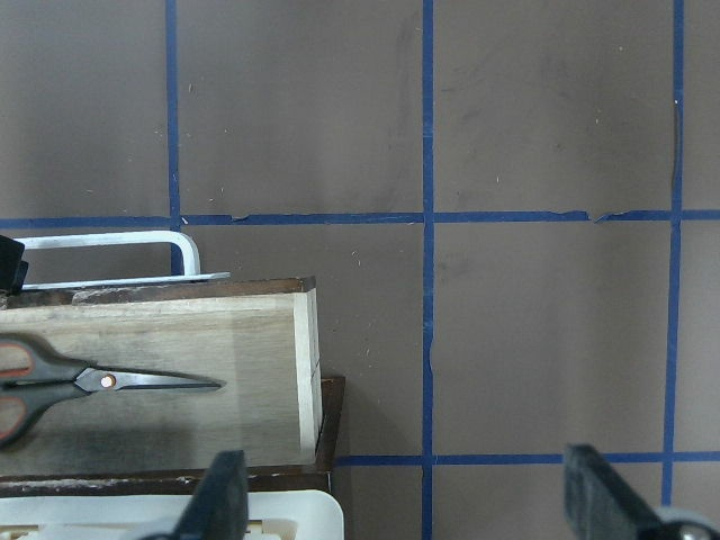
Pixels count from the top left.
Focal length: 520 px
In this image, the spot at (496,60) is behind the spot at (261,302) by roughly 6 inches.
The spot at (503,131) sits 20 inches from the camera.
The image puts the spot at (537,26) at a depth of 19 inches.
